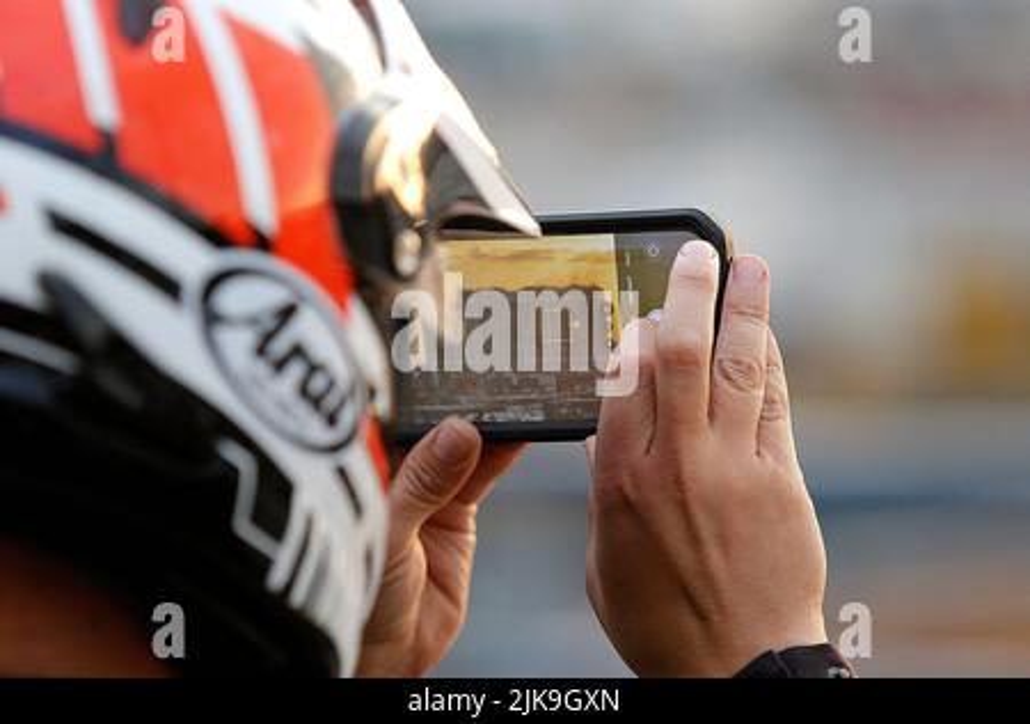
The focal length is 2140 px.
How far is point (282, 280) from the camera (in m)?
0.60
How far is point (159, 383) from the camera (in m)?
0.59
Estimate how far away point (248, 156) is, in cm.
60.1
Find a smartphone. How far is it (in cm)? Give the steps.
Pixel: (536, 321)
Endpoints: (397, 418), (703, 214)
Size in the image = √((703 - 397)² + (418 - 214)²) = 368 px
True size ≈ 12.4 cm
Distance from the camera = focal length × true size / size in the image = 2140 × 12.4 / 368 = 72.1 cm
